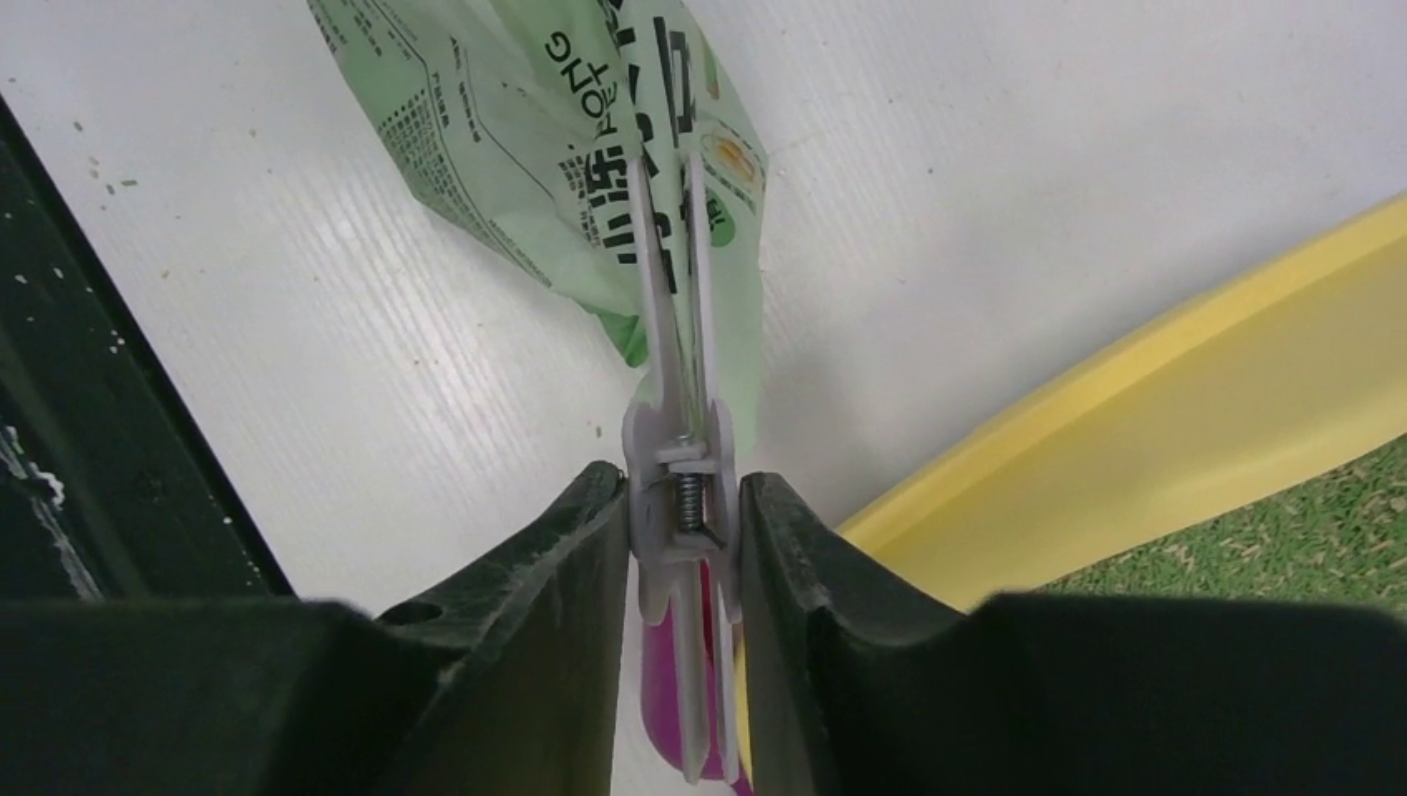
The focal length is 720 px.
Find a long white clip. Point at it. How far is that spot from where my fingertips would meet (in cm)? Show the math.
Where the fingertips would meet: pixel (686, 482), depth ≈ 14.9 cm
Long white clip: pixel (676, 435), depth ≈ 14.8 cm
Forward = object depth - fingertip depth = 14.8 - 14.9 = -0.1 cm
Right of the fingertips ≈ -0.2 cm
Down from the fingertips ≈ -1.0 cm
Total distance = sqrt(forward^2 + right^2 + down^2) = sqrt((-0.1)^2 + (-0.2)^2 + (-1.0)^2) = 1.0 cm
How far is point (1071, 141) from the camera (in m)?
0.323
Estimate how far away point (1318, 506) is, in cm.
32.2
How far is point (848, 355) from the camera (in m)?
0.323
